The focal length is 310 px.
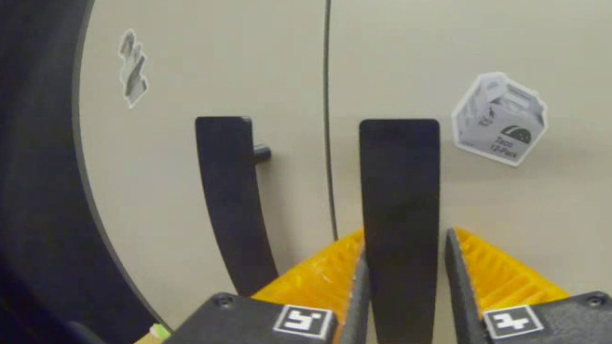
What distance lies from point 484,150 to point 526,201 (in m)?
0.040

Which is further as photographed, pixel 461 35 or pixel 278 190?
pixel 278 190

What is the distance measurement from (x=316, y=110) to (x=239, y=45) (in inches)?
2.43

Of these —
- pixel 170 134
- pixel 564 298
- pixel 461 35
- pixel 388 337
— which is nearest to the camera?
pixel 564 298

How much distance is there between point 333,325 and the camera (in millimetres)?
76

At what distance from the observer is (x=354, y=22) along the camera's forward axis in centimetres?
12.6

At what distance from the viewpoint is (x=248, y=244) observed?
142 millimetres

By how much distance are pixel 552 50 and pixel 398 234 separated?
12.4cm

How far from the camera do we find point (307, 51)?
140 millimetres

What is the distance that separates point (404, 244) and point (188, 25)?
183mm

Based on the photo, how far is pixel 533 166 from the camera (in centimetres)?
11.3

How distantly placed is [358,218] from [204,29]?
0.497ft

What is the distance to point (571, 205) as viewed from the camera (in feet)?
0.362

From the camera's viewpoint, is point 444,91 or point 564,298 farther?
point 444,91

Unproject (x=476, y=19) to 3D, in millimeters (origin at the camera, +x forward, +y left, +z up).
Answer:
(104, -76, 80)

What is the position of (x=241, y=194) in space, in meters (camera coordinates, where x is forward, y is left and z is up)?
(0.133, 0.029, -0.012)

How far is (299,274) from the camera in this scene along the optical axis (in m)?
0.115

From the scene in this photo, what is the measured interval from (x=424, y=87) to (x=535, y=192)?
0.275 ft

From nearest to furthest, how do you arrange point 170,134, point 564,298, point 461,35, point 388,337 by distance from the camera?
1. point 564,298
2. point 461,35
3. point 388,337
4. point 170,134

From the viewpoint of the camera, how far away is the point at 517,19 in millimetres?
96

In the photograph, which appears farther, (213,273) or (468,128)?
(213,273)

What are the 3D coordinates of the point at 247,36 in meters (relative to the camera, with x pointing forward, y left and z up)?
(0.148, 0.037, 0.080)

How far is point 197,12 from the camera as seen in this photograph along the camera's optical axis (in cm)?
15.5
